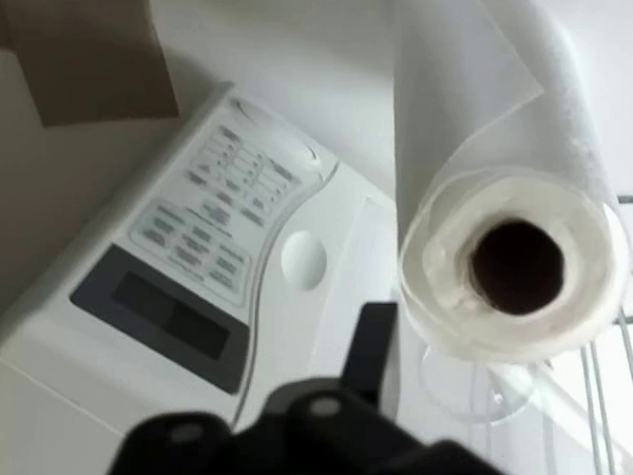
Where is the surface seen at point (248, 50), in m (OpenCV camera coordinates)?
(-0.047, -0.136, 0.584)

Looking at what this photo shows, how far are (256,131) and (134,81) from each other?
0.13m

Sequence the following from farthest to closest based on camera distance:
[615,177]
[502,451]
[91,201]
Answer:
[91,201] → [615,177] → [502,451]

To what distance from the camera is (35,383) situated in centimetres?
33.8

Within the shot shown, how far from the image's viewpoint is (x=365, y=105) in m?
0.58

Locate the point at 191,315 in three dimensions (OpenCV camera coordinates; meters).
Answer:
(-0.057, 0.037, 0.382)

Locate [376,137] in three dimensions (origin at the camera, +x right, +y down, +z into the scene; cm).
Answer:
(4.6, -7.6, 59.6)

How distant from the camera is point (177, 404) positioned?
345mm

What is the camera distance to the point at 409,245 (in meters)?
0.31

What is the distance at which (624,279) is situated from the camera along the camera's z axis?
30.1 cm

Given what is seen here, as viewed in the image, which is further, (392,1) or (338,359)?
(392,1)

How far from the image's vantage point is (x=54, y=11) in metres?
0.60

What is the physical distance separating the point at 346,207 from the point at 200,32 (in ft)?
0.56

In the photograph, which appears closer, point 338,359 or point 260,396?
point 260,396

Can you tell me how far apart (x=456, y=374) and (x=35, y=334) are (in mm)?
303

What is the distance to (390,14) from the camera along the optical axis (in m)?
0.55

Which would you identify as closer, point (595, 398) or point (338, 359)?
point (338, 359)

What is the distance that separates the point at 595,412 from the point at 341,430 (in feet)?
1.92

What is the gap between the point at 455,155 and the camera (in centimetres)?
29.4

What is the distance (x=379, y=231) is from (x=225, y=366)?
203 mm

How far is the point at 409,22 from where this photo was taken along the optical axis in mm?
442

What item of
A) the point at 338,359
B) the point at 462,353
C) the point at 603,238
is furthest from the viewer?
the point at 338,359

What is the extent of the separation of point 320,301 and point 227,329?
0.244 feet
